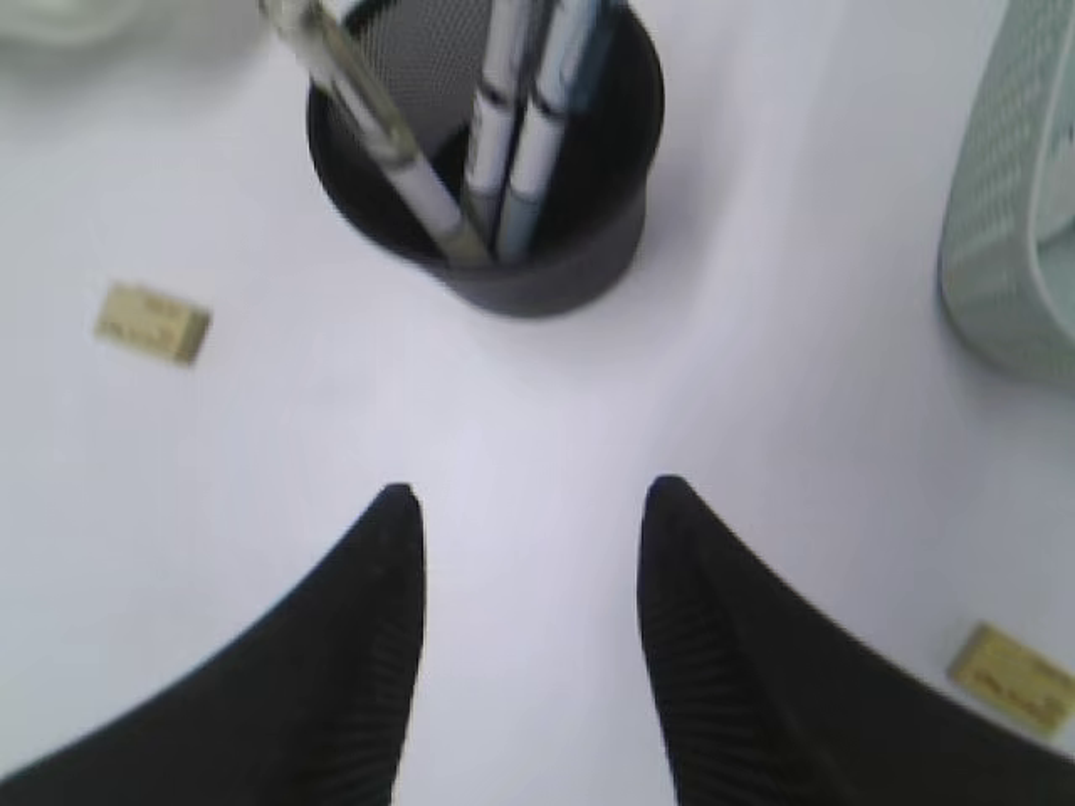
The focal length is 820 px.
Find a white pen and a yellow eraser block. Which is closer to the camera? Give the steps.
White pen: pixel (323, 46), depth ≈ 18.1 cm
Yellow eraser block: pixel (995, 667), depth ≈ 24.3 cm
Depths: 18.1 < 24.3
Closer: white pen
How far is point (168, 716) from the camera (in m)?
0.07
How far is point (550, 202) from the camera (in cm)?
26.9
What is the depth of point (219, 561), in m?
0.28
